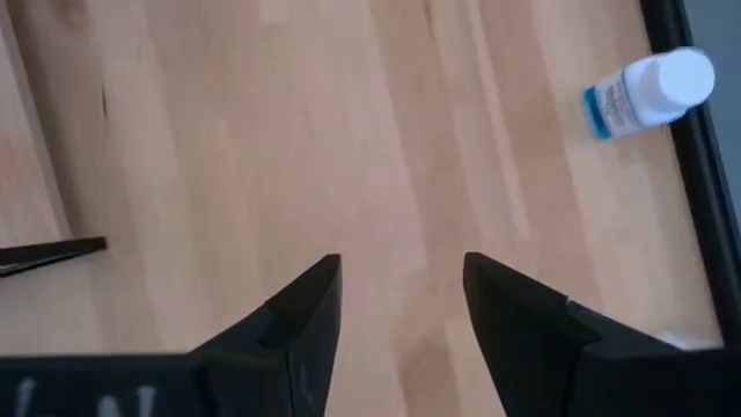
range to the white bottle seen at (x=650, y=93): 262 millimetres
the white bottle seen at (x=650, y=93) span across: 49 millimetres
